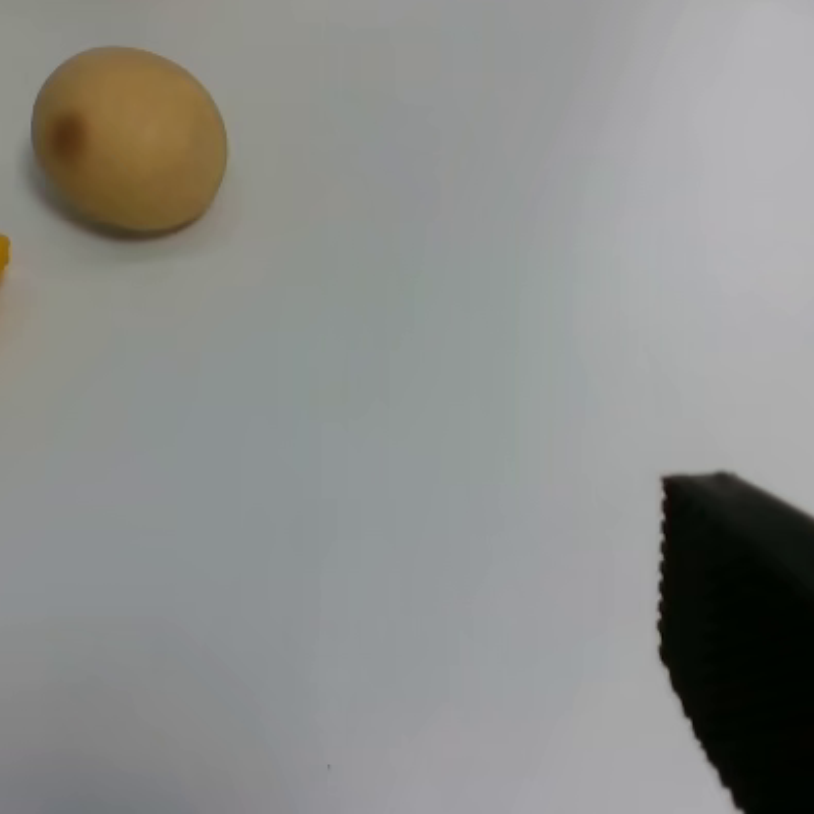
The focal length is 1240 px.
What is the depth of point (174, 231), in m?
0.489
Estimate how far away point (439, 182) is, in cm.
50.2
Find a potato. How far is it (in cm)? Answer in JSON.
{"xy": [128, 132], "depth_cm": 44.1}
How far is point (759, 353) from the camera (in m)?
0.448
